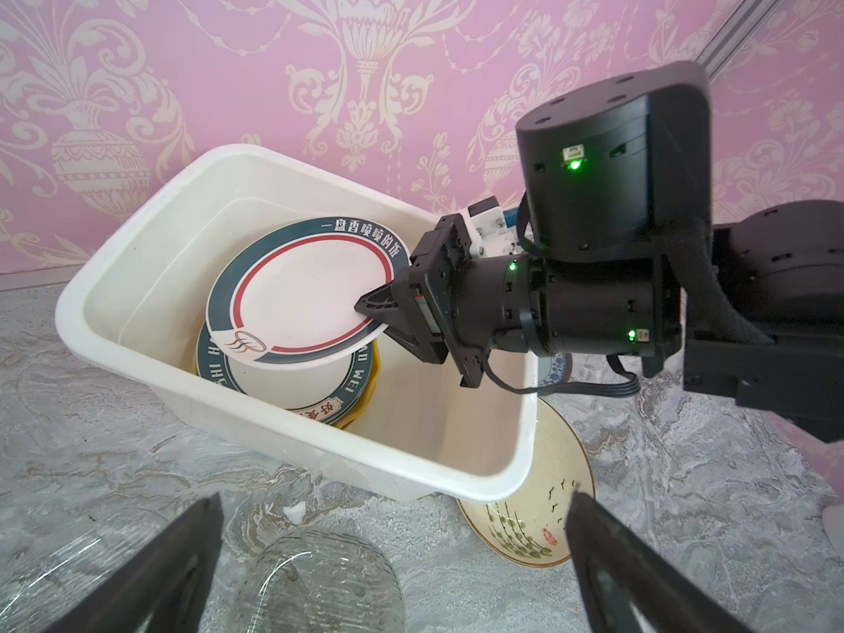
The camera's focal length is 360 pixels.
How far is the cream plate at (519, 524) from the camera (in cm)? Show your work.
Actual size ≈ 15.9 cm
Edge pixels: (496, 551), (581, 446)
Size in pixels = sqrt((581 - 496)^2 + (551 - 446)^2) = 135 px
Depth = focal length * actual size / size in pixels = 360 * 15.9 / 135 = 42.4 cm
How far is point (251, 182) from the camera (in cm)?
36.1
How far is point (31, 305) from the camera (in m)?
0.395
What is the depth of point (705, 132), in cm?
12.3
